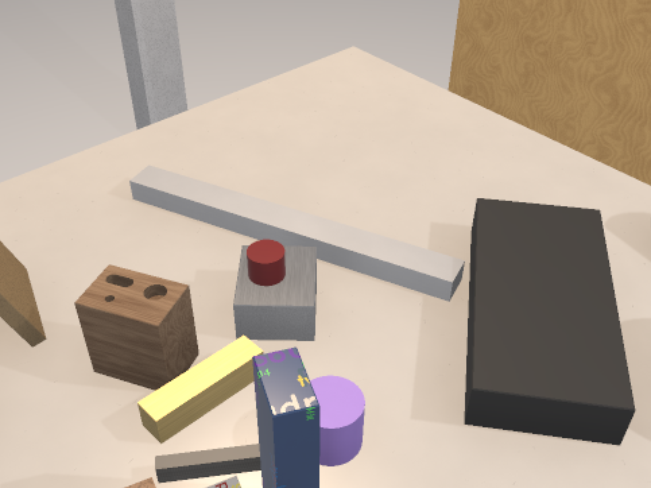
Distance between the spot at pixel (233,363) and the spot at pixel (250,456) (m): 0.070
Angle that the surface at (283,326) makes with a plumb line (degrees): 0
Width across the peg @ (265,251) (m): 0.027
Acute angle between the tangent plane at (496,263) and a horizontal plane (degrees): 0
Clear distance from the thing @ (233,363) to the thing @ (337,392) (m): 0.051
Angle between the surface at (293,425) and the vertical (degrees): 0
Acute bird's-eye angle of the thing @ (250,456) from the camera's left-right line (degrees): 9
